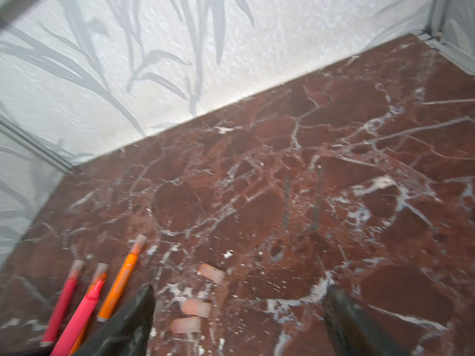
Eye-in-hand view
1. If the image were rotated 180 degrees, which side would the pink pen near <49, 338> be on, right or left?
Right
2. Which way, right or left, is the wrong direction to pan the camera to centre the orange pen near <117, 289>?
Right
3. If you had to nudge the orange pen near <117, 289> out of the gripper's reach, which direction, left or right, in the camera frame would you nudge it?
Left
